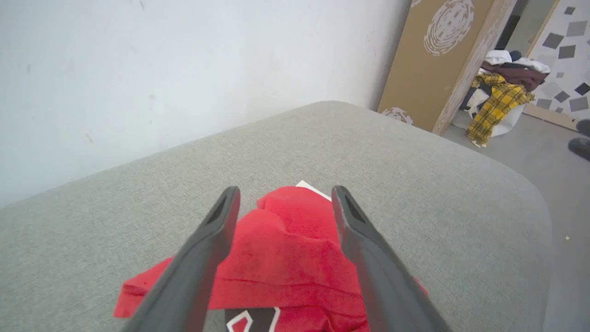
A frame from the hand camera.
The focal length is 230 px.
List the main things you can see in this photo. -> A red cloth, two dark gripper fingers, a grey surface, a brown panel with white circular prints, and a pile of clothes in a white container.
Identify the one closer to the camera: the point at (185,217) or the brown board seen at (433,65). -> The point at (185,217)
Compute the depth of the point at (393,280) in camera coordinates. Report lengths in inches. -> 2.4in
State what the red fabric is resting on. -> The red fabric is lying on the grey surface.
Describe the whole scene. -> A gripper with two dark fingers is held over a crumpled red fabric item on a grey surface with a rounded edge, set against a pale wall. In the background, a brown panel with white circular designs stands near a white container heaped with clothes. A white surface patterned with grey and black squares is visible at the upper right.
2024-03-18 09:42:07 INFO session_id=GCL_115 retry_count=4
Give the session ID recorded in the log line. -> GCL_115
